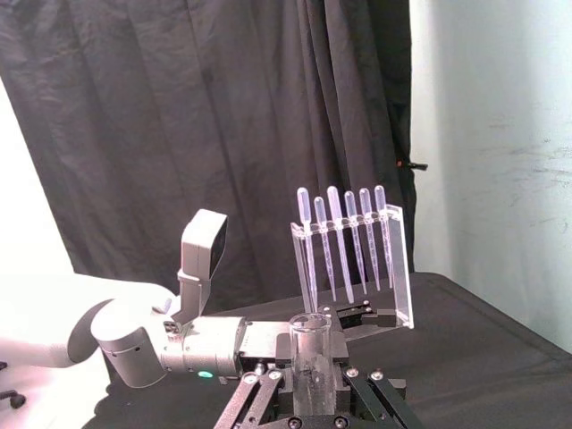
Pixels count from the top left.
Seen from the camera, pixel x=179, y=91 lies at a depth of 113.4 centimeters.
The camera's distance to pixel x=322, y=71 comes out to 91.9 centimeters.
The scene depth at pixel x=534, y=18 is 70.4 centimeters.
The scene depth at pixel x=125, y=294 is 38.3 centimeters.
